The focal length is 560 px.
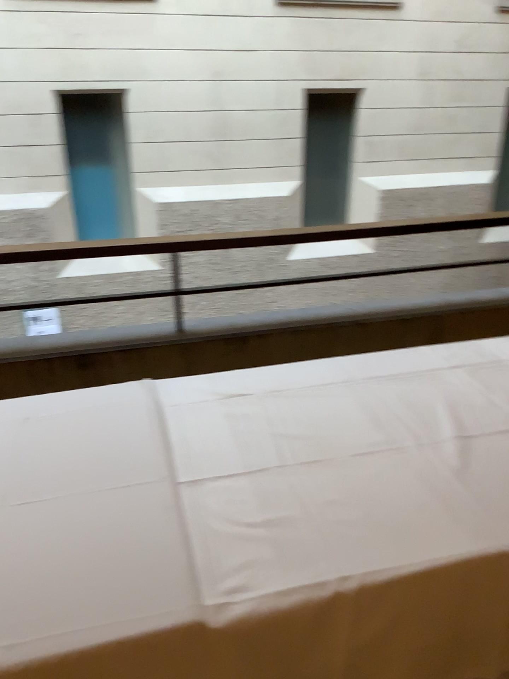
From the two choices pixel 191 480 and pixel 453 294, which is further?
pixel 453 294

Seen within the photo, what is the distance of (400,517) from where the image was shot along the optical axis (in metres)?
1.12

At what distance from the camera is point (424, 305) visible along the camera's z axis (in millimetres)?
2945

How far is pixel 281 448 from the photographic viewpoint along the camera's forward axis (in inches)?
52.9

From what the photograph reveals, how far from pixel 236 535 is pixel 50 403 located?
73cm

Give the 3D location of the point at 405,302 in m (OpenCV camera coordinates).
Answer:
(0.80, -0.16, 2.94)

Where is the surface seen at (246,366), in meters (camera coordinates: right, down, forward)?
(-0.03, 0.15, 2.56)

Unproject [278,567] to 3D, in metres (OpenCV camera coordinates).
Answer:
(0.04, 0.42, 1.00)

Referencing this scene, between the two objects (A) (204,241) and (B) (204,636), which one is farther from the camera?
(A) (204,241)

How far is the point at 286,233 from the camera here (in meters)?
2.61

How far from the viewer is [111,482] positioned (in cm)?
122

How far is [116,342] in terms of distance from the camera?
8.23 ft

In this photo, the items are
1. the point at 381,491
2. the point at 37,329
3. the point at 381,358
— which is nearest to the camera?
the point at 381,491

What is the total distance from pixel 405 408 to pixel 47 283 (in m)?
1.59

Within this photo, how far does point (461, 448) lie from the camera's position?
1333mm

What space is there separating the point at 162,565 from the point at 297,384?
0.73 metres

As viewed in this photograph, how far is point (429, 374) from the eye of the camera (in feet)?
5.52

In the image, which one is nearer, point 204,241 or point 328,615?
point 328,615

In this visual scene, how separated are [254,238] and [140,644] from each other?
6.25 ft

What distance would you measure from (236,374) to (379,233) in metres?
1.34

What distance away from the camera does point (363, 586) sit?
0.98m

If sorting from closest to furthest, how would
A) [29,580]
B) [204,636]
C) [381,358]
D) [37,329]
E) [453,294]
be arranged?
[204,636]
[29,580]
[381,358]
[37,329]
[453,294]

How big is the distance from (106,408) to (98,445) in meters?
0.17
